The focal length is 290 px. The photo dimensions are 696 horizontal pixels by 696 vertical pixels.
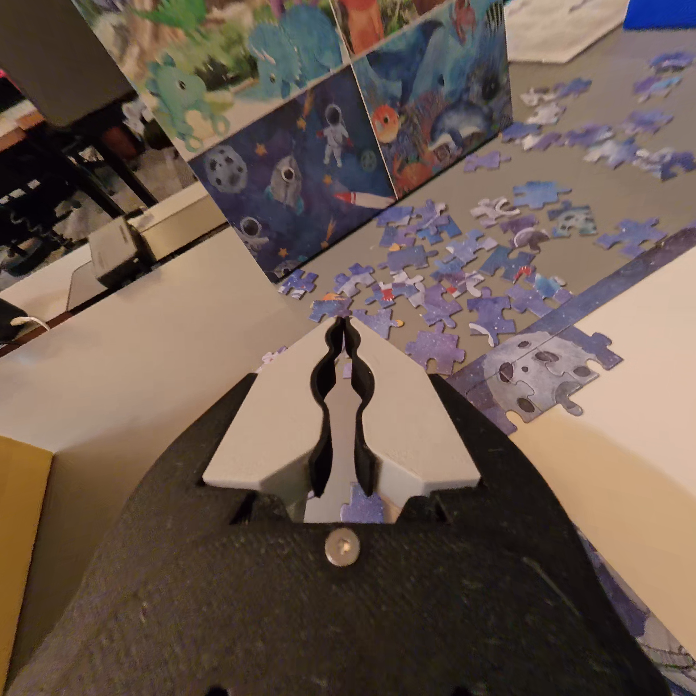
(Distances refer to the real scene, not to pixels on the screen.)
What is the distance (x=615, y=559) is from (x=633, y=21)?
0.55 meters

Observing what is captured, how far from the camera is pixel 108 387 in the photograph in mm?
269

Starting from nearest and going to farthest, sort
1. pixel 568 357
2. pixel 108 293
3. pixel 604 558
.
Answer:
pixel 604 558 < pixel 568 357 < pixel 108 293

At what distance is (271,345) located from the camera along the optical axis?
0.792 feet

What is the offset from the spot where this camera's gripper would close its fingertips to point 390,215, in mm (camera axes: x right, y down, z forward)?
(42, -115, 132)

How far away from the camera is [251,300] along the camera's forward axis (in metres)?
0.28

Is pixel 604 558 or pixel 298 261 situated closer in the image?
pixel 604 558

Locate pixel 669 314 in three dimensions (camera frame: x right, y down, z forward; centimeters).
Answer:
(18.5, -1.9, 16.8)

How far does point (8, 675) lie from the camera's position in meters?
0.17

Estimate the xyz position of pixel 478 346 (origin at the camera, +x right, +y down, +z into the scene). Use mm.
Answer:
(86, -1, 192)

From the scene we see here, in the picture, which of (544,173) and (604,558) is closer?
(604,558)

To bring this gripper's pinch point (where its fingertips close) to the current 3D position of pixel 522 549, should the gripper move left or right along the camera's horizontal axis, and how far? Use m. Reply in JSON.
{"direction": "right", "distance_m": 0.032}

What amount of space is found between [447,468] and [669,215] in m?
0.27

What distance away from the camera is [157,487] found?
0.06m

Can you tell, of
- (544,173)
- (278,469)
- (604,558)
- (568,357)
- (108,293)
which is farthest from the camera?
(108,293)

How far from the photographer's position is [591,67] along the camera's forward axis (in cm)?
32.2

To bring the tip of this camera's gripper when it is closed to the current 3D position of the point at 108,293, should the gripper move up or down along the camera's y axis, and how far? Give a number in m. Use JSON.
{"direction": "up", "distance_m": 0.055}

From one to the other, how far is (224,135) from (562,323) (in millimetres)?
270

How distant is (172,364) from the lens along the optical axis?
262 millimetres

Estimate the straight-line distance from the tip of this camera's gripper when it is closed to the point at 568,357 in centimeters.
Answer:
13.2

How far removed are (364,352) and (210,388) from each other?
17.7cm

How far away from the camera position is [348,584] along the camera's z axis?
0.05m

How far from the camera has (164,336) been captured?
0.29 metres

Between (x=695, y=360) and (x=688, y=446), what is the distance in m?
0.05

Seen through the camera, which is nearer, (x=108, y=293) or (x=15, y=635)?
(x=15, y=635)

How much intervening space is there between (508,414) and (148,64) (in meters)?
0.31

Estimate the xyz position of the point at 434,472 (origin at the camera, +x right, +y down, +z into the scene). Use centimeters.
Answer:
(2.0, 2.8, 6.6)
